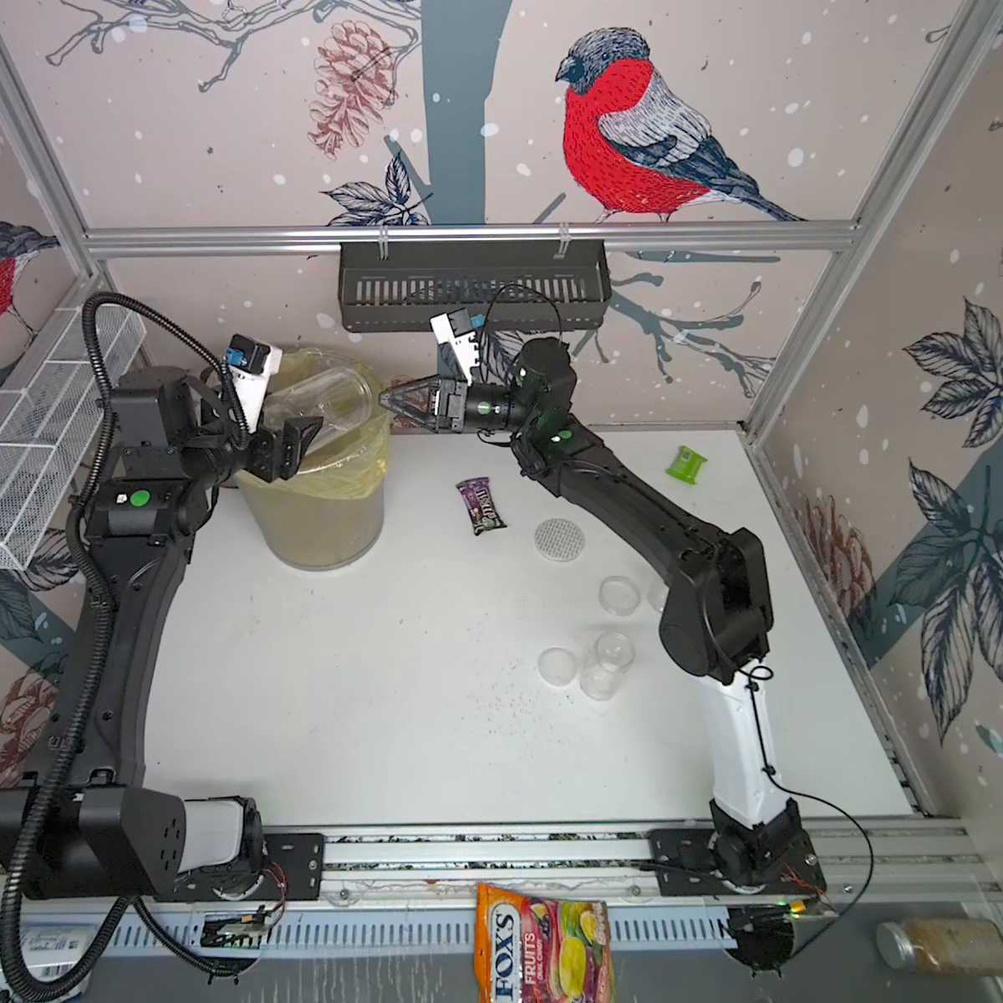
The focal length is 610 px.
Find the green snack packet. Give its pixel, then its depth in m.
(685, 465), 1.158 m
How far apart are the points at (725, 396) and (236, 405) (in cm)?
101.3
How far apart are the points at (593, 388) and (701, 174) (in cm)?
41.9
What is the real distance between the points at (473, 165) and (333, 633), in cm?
74.4
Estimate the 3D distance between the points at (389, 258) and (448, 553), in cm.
49.2
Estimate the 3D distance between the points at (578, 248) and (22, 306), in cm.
80.4
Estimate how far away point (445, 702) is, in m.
0.885
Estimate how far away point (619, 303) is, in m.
1.072
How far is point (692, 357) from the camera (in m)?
1.153
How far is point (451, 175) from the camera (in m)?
0.914
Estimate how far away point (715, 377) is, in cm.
119.0
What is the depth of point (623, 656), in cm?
82.0
